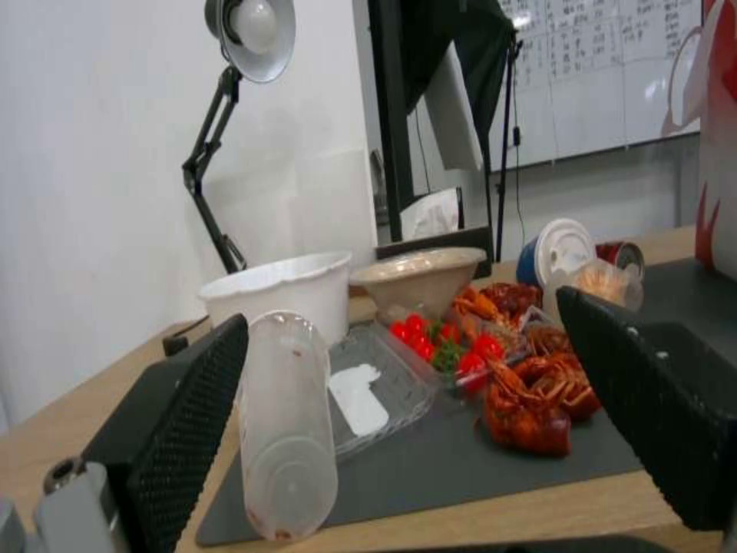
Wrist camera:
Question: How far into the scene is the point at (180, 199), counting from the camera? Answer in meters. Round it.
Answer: About 0.82 meters.

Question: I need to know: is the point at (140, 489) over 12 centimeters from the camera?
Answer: Nope.

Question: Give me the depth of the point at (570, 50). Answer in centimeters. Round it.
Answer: About 246 centimeters.

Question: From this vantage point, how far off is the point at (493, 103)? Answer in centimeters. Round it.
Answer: About 136 centimeters.

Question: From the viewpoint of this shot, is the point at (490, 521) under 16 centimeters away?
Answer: Nope.

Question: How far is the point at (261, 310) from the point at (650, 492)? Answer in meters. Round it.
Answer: About 0.38 meters.

